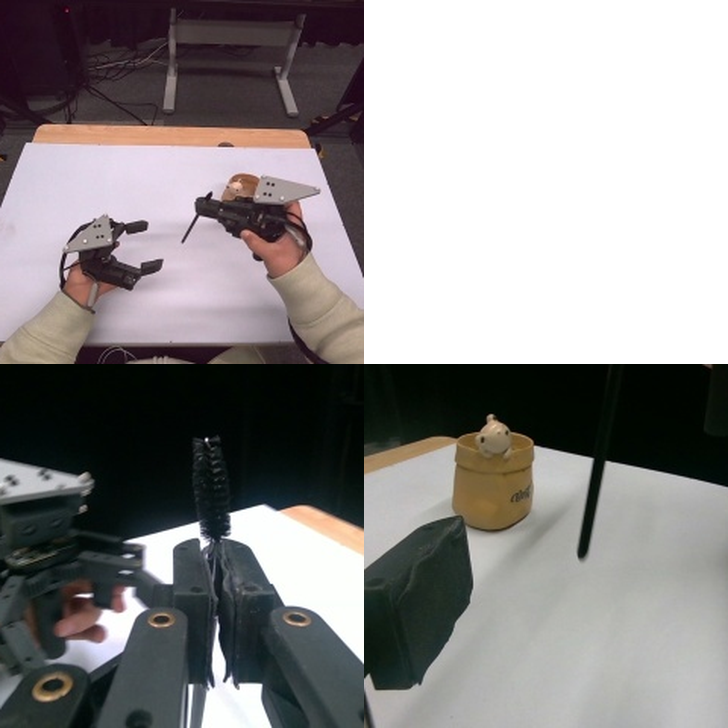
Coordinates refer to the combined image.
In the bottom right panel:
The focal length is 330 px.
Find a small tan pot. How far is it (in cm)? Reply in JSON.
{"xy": [493, 481], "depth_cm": 30.2}
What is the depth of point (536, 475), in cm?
46.7
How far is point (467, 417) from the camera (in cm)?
104.5
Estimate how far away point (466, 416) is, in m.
1.045
